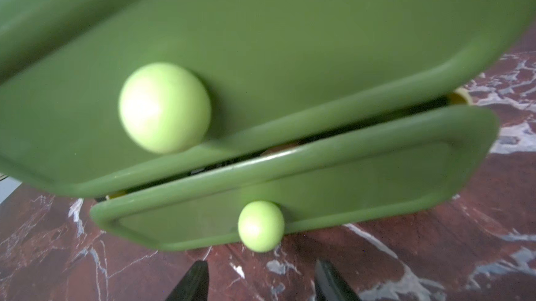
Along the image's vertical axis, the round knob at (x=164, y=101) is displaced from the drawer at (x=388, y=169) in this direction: up.
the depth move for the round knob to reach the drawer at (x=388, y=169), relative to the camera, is farther
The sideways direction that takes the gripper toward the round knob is left.
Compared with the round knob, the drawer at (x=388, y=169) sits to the right in the photo.
